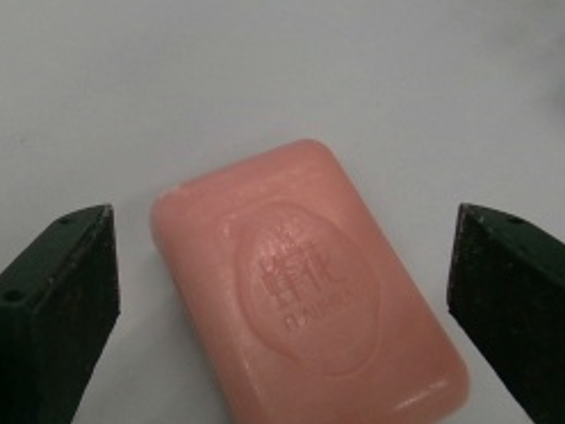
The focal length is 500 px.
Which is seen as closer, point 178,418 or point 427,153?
point 178,418

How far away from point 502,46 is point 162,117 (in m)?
0.13

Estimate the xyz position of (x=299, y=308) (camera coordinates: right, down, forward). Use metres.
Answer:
(0.003, 0.022, 0.113)

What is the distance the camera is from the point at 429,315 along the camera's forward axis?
11.7cm

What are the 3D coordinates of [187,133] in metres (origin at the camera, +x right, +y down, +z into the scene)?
(-0.032, -0.026, 0.161)

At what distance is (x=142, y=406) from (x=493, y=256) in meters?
0.09

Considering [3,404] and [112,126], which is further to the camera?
[112,126]

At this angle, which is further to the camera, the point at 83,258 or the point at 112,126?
the point at 112,126

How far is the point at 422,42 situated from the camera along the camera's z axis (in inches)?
7.57

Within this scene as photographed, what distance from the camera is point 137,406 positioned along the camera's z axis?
12.4cm

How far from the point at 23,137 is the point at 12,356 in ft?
0.36

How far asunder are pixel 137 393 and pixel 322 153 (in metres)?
0.08

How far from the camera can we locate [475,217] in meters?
0.10

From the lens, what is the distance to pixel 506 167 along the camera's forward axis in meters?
0.17

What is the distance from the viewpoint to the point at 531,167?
6.85 inches

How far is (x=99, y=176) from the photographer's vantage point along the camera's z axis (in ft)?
0.49

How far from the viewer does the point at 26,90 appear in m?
0.16
